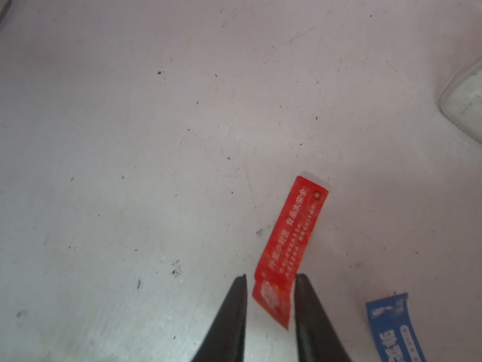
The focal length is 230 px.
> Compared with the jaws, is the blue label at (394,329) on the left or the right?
Right
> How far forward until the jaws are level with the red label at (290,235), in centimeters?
Approx. 3.9 cm
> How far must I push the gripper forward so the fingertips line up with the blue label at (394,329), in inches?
Approx. 0.3 in
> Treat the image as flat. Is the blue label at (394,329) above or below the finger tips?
Below
